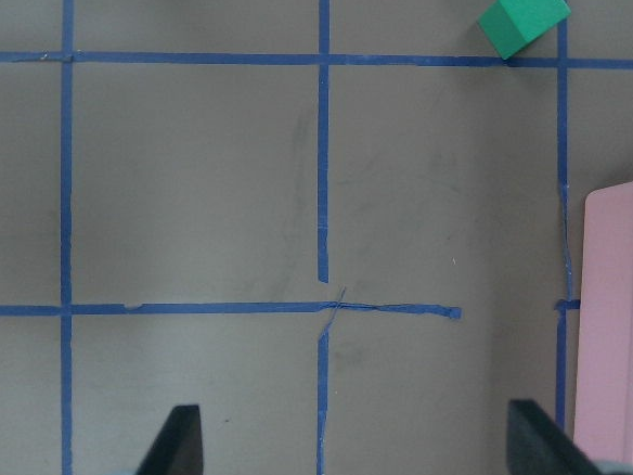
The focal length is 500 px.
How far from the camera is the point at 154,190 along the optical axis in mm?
470

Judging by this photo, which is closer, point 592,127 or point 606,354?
point 606,354

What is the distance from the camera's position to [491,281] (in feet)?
1.605

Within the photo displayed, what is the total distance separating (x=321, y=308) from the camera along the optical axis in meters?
0.481

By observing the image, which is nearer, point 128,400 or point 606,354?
point 606,354

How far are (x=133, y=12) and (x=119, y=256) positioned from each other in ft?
0.747

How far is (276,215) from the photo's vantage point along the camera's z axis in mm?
477

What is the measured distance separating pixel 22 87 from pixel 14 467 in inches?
14.05

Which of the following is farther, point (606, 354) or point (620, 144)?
point (620, 144)

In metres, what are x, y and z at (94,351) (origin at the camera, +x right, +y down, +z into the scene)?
(-0.208, 0.107, 0.472)

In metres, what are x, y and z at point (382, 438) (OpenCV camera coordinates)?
(0.063, 0.195, 0.489)

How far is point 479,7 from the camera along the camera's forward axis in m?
0.480

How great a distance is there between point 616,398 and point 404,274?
0.205 metres

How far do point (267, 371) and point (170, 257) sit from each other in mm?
142

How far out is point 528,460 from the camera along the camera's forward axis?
13.1 centimetres

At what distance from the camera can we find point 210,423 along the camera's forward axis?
480 millimetres

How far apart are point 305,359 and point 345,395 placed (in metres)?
0.052

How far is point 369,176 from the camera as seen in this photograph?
1.574 feet

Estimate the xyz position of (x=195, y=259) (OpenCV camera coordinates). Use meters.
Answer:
(-0.114, 0.021, 0.474)

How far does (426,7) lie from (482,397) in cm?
38.0

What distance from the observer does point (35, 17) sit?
0.460 meters
